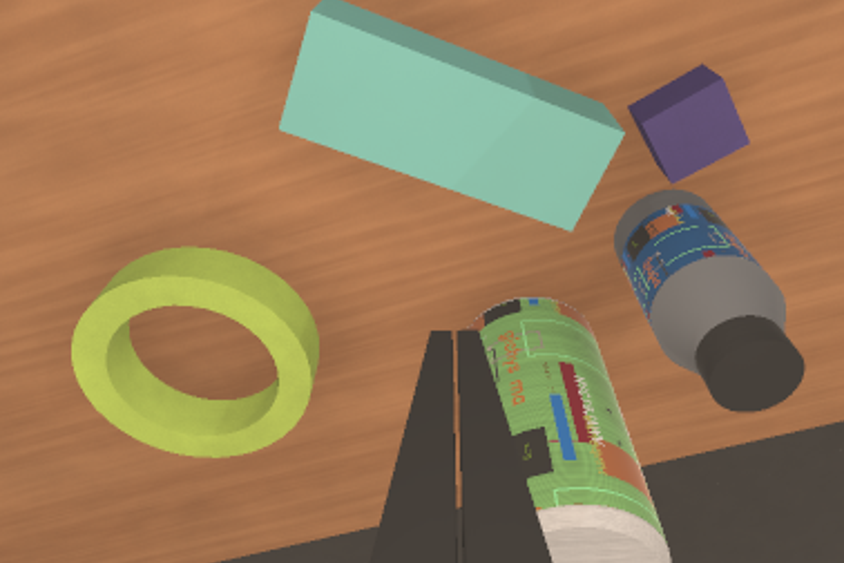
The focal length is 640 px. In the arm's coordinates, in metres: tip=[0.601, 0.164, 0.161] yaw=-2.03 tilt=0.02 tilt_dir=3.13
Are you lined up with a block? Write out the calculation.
Block: at (447, 115)
Where the gripper would land: (445, 103)
Error right in the picture ≈ 0.001 m
Error up in the picture ≈ -0.004 m
Picture right, in the arm's axes = (cos(yaw), sin(yaw)) = (cos(-2.03), sin(-2.03)) = (-0.443, -0.896)
Picture up, in the arm's axes = (-sin(yaw), cos(yaw)) = (0.896, -0.443)
Move = error right · picture right + error up · picture up = 0.001 · (-0.443, -0.896) + (-0.004) · (0.896, -0.443) = (-0.004, 0.001) m
Target = tip + move = (0.601, 0.164) + (-0.004, 0.001) = (0.597, 0.165) m
Length of the move = √((-0.004)² + 0.001²) = 0.004 m
Lined up (within 0.02 m)? 0.004 < 0.02, so yes
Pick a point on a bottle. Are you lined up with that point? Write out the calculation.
Bottle: at (708, 300)
Where the gripper would land: (445, 103)
Error right in the picture ≈ 0.087 m
Error up in the picture ≈ -0.059 m
Picture right, in the arm's axes = (cos(yaw), sin(yaw)) = (cos(-2.03), sin(-2.03)) = (-0.443, -0.896)
Picture up, in the arm's axes = (-sin(yaw), cos(yaw)) = (0.896, -0.443)
Move = error right · picture right + error up · picture up = 0.087 · (-0.443, -0.896) + (-0.059) · (0.896, -0.443) = (-0.091, -0.052) m
Target = tip + move = (0.601, 0.164) + (-0.091, -0.052) = (0.510, 0.112) m
Length of the move = √((-0.091)² + (-0.052)²) = 0.105 m
Lined up (within 0.02 m)? 0.105 ≥ 0.02, so no
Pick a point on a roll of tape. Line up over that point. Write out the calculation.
Roll of tape: at (170, 407)
Where the gripper would land: (445, 103)
Error right in the picture ≈ -0.139 m
Error up in the picture ≈ -0.156 m
Picture right, in the arm's axes = (cos(yaw), sin(yaw)) = (cos(-2.03), sin(-2.03)) = (-0.443, -0.896)
Picture up, in the arm's axes = (-sin(yaw), cos(yaw)) = (0.896, -0.443)
Move = error right · picture right + error up · picture up = -0.139 · (-0.443, -0.896) + (-0.156) · (0.896, -0.443) = (-0.078, 0.194) m
Target = tip + move = (0.601, 0.164) + (-0.078, 0.194) = (0.523, 0.358) m
Length of the move = √((-0.078)² + 0.194²) = 0.209 m
Already lined up (within 0.02 m)? 0.209 ≥ 0.02, so no
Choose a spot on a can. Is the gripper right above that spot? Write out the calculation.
Can: at (577, 461)
Where the gripper would land: (445, 103)
Error right in the picture ≈ 0.039 m
Error up in the picture ≈ -0.102 m
Picture right, in the arm's axes = (cos(yaw), sin(yaw)) = (cos(-2.03), sin(-2.03)) = (-0.443, -0.896)
Picture up, in the arm's axes = (-sin(yaw), cos(yaw)) = (0.896, -0.443)
Move = error right · picture right + error up · picture up = 0.039 · (-0.443, -0.896) + (-0.102) · (0.896, -0.443) = (-0.109, 0.010) m
Target = tip + move = (0.601, 0.164) + (-0.109, 0.010) = (0.492, 0.174) m
Length of the move = √((-0.109)² + 0.010²) = 0.109 m
Lined up (within 0.02 m)? 0.109 ≥ 0.02, so no
